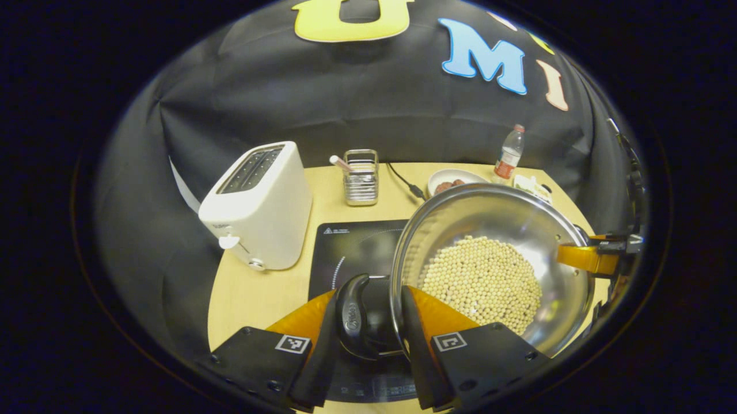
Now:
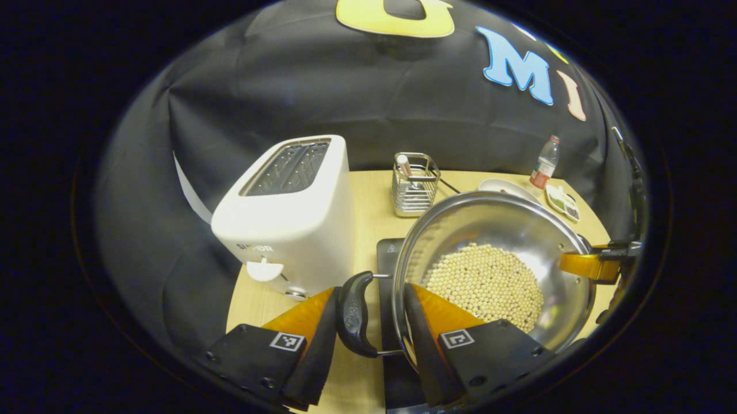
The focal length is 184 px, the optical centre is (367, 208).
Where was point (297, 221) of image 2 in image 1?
[242, 210]
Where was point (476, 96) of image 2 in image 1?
[432, 91]
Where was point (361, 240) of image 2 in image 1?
[315, 224]
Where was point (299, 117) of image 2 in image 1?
[270, 123]
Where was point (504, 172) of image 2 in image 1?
[468, 163]
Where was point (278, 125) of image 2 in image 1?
[252, 132]
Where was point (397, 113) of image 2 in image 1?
[352, 114]
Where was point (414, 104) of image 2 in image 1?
[367, 105]
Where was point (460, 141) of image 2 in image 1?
[418, 134]
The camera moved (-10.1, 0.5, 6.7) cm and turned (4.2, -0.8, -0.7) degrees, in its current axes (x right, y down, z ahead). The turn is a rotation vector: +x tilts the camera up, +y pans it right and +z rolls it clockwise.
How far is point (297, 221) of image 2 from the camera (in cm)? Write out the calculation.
Same point in image 1: (242, 210)
Lens distortion: too large to triangulate
Depth ≈ 11.8 cm
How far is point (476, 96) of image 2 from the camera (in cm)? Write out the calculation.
Same point in image 1: (432, 91)
Lens distortion: too large to triangulate
Depth ≈ 33.2 cm
